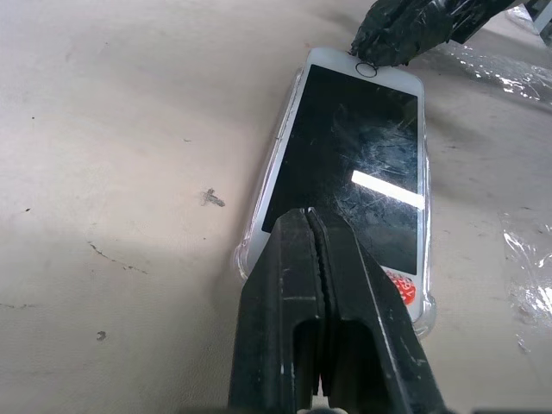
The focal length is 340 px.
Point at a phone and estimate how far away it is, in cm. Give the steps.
Location: (349, 155)
Endpoints: (270, 157), (429, 208)
Span in pixels = sqrt((429 - 270)^2 + (208 - 157)^2) = 167 px
Actual span: about 6.0 cm
Distance from the camera = focal length * actual span / span in pixels = 340 * 6.0 / 167 = 12.2 cm
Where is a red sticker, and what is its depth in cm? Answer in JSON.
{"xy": [405, 285], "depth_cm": 10.3}
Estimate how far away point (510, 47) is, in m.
0.221
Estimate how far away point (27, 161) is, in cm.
10.6
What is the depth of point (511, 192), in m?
0.141
